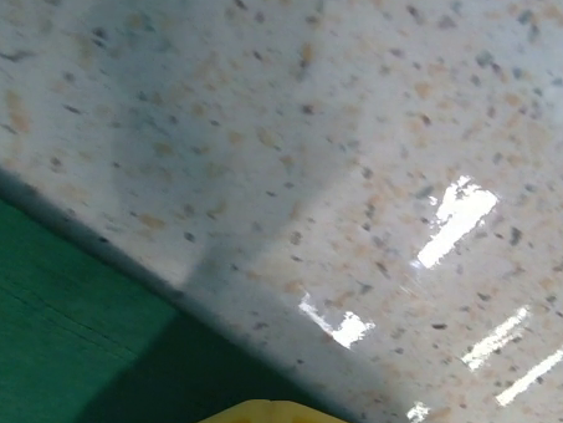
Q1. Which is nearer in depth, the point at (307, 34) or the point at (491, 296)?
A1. the point at (307, 34)

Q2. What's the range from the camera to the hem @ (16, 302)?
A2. approx. 103 mm

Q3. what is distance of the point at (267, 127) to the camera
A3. approx. 99 mm

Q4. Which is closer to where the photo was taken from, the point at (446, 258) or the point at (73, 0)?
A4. the point at (73, 0)

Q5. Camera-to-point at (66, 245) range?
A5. approx. 103 mm

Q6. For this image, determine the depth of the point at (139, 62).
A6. approx. 93 mm

